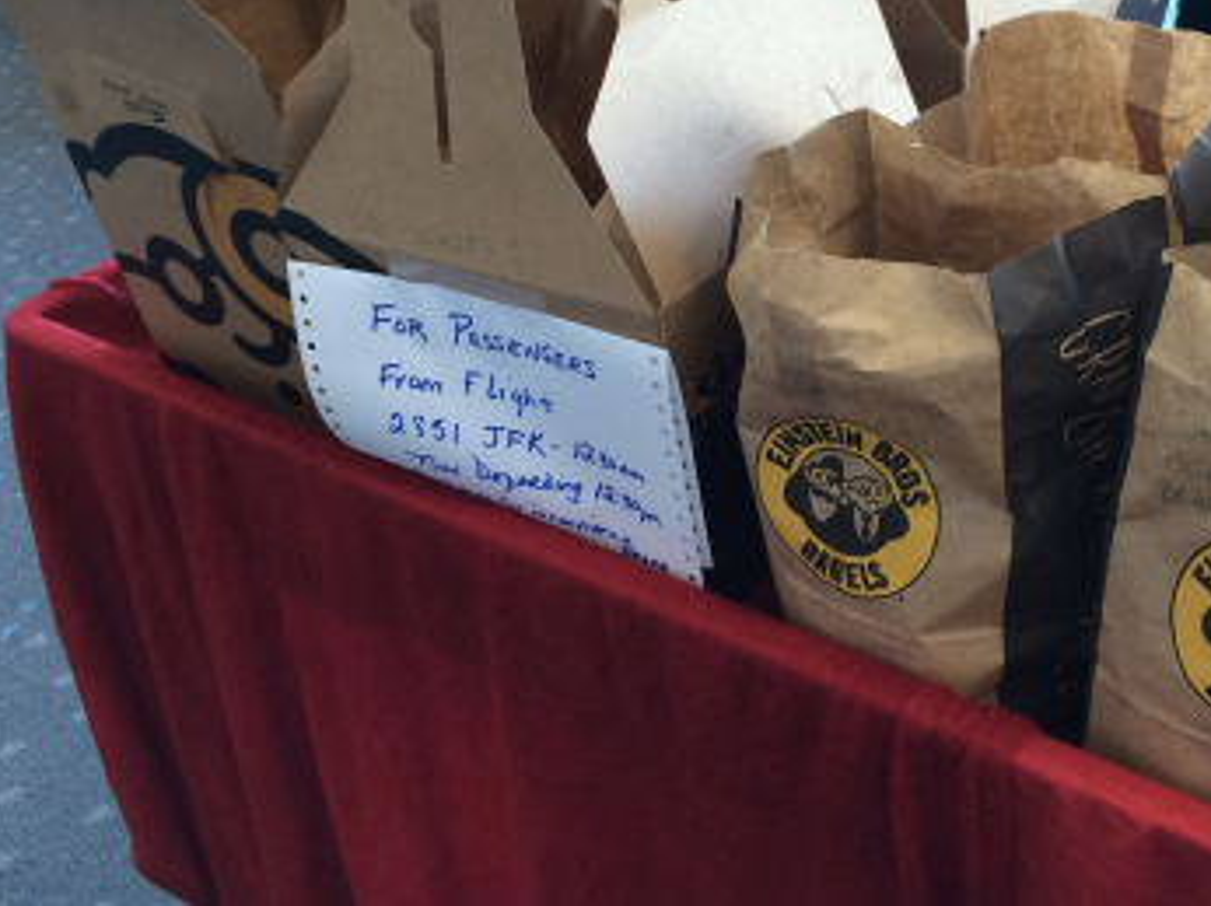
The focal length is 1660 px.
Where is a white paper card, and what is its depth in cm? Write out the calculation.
Position in the image: (505, 407)
Edges: (295, 306), (698, 501)
Size in the image = sqrt((698 - 295)^2 + (501 - 306)^2) = 448 px
Physical size: about 24.0 cm
Distance = focal length * physical size / size in the image = 1660 * 24.0 / 448 = 88.9 cm
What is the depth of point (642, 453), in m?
0.852
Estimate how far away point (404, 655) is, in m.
1.013
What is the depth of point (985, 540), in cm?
77.5
